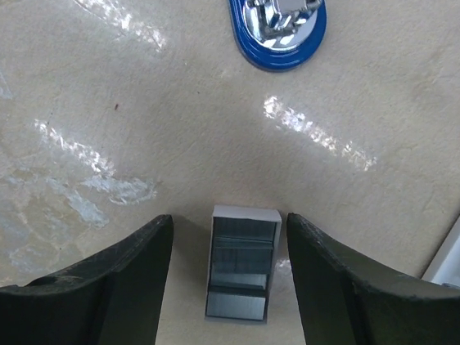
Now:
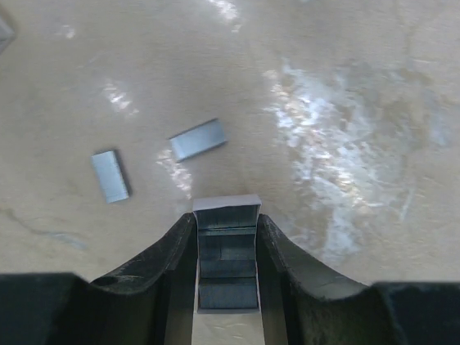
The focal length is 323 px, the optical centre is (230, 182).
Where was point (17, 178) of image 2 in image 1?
out of view
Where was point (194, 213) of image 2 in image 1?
on the gripper
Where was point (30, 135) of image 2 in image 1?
out of view
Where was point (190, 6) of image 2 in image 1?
out of view
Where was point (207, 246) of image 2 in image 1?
moved
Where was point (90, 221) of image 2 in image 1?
out of view
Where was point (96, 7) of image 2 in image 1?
out of view
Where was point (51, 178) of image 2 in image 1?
out of view
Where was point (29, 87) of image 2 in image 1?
out of view
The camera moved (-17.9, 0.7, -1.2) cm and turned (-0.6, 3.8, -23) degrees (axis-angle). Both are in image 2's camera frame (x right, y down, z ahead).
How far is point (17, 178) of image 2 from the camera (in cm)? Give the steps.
Match in image 1: out of view, so can't triangulate
Depth ≈ 17.0 cm
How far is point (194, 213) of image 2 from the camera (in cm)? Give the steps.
Match in image 1: it moves with the camera, so can't triangulate
Depth ≈ 14.2 cm
